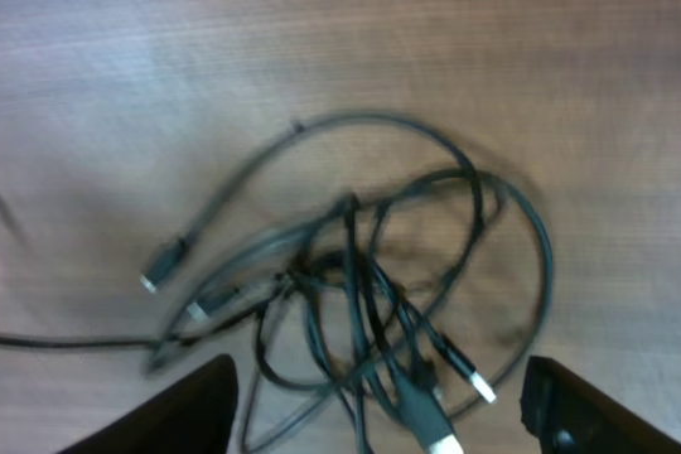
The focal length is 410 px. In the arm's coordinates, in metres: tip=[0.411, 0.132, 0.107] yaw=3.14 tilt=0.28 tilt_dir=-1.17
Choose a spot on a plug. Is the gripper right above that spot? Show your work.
Plug: pixel (168, 259)
Going straight down, the gripper lands at: (413, 256)
Gap right in the image ≈ -0.135 m
Gap up in the image ≈ -0.006 m
Image right, in the arm's axes = (cos(yaw), sin(yaw)) = (cos(3.14), sin(3.14)) = (-1.000, 0.002)
Image up, in the arm's axes = (-sin(yaw), cos(yaw)) = (-0.002, -1.000)
Move = gap right × image right + gap up × image up = -0.135 × (-1.000, 0.002) + (-0.006) × (-0.002, -1.000) = (0.135, 0.006) m
Goal = tip + move = (0.411, 0.132) + (0.135, 0.006) = (0.546, 0.138) m
Distance to move = √(0.135² + 0.006²) = 0.135 m
Lined up (within 0.02 m)? 0.135 ≥ 0.02, so no
